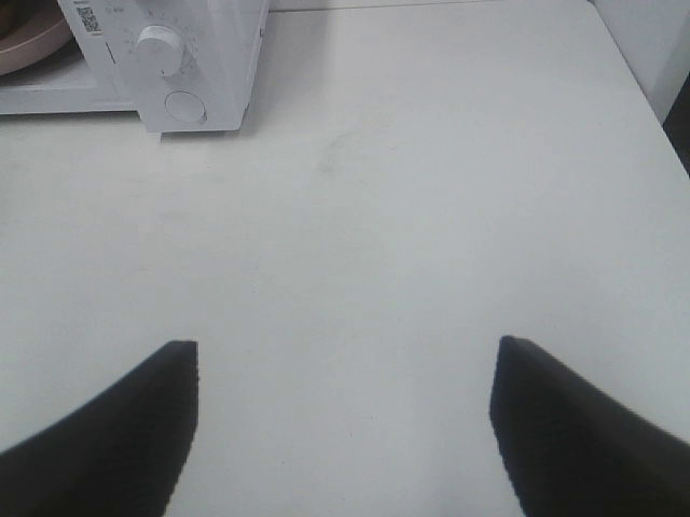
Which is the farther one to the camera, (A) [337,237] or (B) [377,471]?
(A) [337,237]

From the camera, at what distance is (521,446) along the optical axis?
10.5 cm

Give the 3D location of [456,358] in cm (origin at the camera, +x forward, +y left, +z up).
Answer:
(36.4, -7.5, -8.1)

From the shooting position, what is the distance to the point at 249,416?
34.8 centimetres

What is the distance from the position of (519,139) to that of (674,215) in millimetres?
144

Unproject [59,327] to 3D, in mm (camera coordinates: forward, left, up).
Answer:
(400, 210, -66)

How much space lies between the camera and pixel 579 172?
0.473 m

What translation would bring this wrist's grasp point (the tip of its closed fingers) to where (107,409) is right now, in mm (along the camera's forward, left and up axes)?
(-34, 38, 4)

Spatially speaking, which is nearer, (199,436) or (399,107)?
(199,436)

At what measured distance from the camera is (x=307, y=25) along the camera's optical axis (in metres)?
0.656

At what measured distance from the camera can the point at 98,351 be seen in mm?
385

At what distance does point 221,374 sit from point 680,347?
308 millimetres

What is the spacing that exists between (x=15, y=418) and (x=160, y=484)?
0.325 metres

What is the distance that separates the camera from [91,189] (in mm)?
495

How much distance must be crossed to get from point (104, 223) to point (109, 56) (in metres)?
0.139

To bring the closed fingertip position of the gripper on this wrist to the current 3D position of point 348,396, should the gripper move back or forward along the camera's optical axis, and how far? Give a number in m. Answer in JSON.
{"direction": "forward", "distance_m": 0.231}

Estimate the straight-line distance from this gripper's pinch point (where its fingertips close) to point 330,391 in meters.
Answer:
0.245

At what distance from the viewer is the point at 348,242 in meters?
0.436

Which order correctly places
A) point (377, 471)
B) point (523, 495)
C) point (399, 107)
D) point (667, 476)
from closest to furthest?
point (667, 476)
point (523, 495)
point (377, 471)
point (399, 107)

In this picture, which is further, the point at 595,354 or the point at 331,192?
the point at 331,192

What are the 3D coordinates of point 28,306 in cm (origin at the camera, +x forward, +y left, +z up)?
(41.4, 24.1, -5.2)

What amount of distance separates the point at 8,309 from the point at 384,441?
300 millimetres

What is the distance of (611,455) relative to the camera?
74mm

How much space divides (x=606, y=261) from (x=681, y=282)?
51 mm

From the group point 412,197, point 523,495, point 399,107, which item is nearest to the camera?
point 523,495

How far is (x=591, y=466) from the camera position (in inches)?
3.13

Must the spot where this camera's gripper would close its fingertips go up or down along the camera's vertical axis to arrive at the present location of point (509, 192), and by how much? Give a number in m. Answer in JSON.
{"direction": "up", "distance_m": 0.071}
